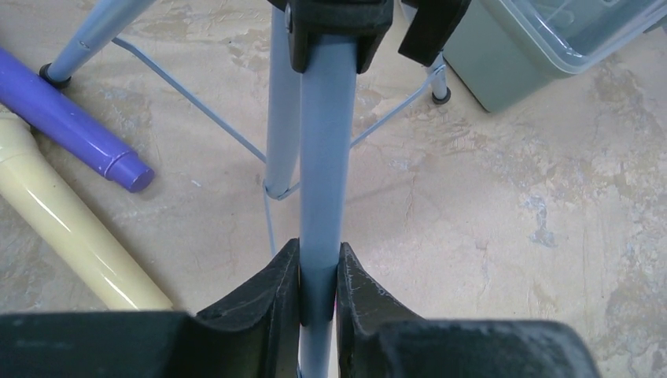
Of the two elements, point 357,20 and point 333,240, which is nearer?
point 357,20

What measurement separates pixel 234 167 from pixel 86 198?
121 millimetres

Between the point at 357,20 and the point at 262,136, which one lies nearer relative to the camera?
the point at 357,20

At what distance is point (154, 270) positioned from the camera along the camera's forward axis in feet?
0.892

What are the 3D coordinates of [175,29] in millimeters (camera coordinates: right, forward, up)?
(-161, 334, 160)

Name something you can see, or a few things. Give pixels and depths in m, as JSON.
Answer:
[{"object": "purple microphone", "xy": [71, 126], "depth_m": 0.261}, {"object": "tan microphone", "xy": [74, 231], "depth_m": 0.240}]

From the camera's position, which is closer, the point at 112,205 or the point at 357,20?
the point at 357,20

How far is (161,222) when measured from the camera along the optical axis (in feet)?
0.928

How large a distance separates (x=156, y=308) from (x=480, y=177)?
32.5 centimetres

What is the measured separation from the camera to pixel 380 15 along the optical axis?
0.232 ft

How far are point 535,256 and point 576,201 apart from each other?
9.2 cm

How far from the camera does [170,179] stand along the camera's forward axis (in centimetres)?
29.4

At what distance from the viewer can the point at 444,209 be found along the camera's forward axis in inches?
13.53

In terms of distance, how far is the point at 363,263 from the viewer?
31.1 centimetres

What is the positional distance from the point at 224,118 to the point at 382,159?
0.520 feet

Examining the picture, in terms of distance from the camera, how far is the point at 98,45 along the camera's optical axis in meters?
0.182

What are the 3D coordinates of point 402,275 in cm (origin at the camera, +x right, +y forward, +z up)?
(6.0, 31.6, -7.9)

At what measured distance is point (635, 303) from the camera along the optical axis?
1.190ft
